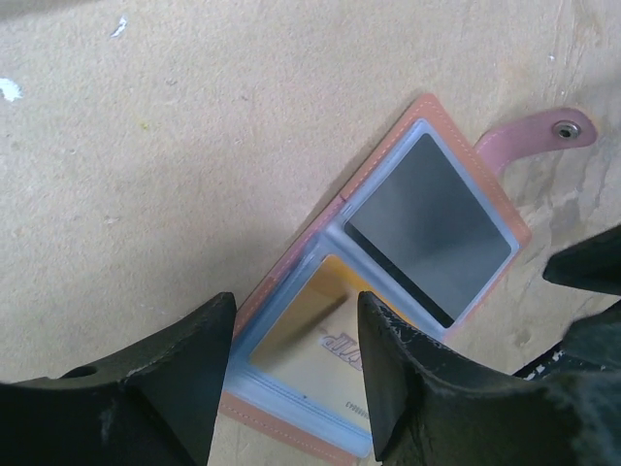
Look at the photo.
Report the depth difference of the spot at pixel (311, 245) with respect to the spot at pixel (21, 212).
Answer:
About 35 millimetres.
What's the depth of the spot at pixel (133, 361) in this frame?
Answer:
About 79 millimetres.
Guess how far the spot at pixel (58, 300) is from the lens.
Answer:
About 128 millimetres.
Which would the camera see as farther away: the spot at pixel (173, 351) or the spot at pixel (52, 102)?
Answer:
The spot at pixel (52, 102).
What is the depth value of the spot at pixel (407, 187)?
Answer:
About 160 millimetres.
